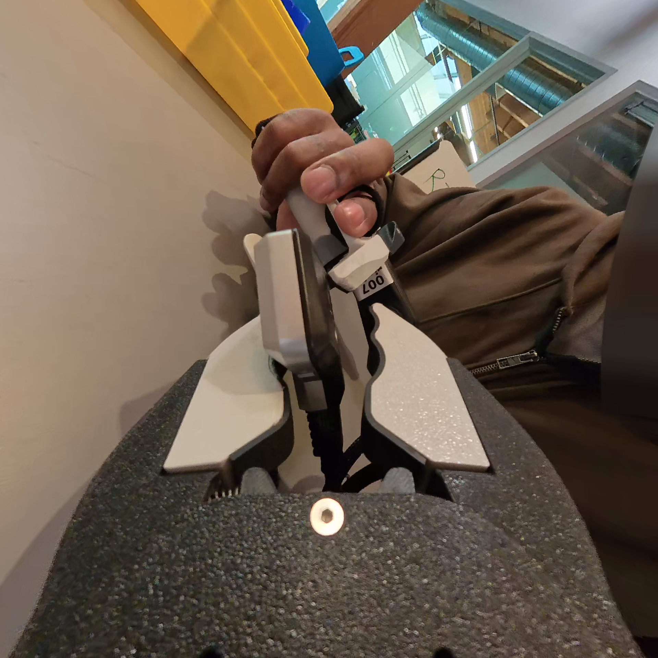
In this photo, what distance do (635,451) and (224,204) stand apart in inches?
15.14

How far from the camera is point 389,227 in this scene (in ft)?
0.61

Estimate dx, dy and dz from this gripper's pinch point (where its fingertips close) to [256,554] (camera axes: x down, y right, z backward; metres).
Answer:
(0.047, -0.011, 0.099)

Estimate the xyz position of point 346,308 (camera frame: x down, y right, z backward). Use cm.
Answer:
(-2.7, 2.4, -36.9)

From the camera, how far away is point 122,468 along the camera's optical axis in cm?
6.1

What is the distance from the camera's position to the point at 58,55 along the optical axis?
16.2 cm

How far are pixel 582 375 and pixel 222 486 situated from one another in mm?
308

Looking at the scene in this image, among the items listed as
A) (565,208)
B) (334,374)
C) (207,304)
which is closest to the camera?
(334,374)

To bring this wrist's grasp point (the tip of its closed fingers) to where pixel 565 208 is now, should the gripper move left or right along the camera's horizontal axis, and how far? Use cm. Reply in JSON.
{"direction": "right", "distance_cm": 26.4}

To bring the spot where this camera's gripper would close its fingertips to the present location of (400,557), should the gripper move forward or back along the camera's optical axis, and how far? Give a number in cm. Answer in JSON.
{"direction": "back", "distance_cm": 9.9}

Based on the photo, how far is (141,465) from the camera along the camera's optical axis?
62 mm

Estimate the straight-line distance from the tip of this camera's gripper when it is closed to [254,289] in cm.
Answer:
9.7

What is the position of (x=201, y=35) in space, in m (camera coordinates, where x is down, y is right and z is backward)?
(-0.304, -0.132, -0.285)

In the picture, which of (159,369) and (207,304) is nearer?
(159,369)

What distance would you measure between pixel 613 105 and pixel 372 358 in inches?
111.98

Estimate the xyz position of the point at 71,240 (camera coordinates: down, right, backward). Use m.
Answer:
(-0.039, -0.114, -0.123)

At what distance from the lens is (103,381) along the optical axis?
109 millimetres

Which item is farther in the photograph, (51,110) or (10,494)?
(51,110)

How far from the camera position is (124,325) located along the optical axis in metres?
0.12

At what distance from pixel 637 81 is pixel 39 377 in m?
2.94

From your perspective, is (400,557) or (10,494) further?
(10,494)

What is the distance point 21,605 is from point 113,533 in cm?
5.8

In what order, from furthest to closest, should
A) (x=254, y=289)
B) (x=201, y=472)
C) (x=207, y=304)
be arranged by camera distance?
(x=254, y=289) → (x=207, y=304) → (x=201, y=472)

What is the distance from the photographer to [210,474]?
0.06 metres

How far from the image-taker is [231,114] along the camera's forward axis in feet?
1.11

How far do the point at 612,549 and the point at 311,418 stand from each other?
267 millimetres

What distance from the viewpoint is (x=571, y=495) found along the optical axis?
0.22 metres
